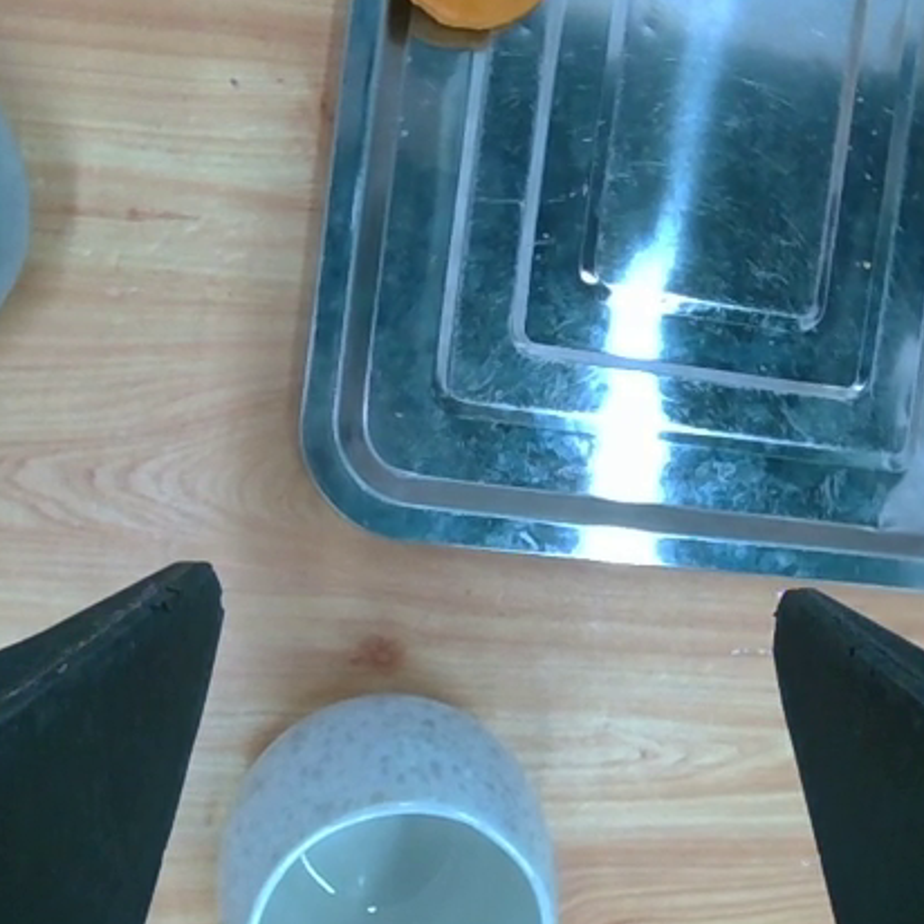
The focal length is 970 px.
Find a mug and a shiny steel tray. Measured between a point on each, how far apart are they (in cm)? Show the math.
Mug: pixel (386, 862), depth ≈ 32.1 cm
Shiny steel tray: pixel (696, 211), depth ≈ 32.9 cm
Gap in the image plane ≈ 24.2 cm
Depth gap = 32.9 - 32.1 = 0.8 cm
Straight-line distance = √(gap in the image plane² + depth gap²) = √(24.2² + 0.8²) = 24.2 cm
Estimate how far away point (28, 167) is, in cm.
28.9
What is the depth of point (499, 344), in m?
0.320
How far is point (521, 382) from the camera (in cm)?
32.3
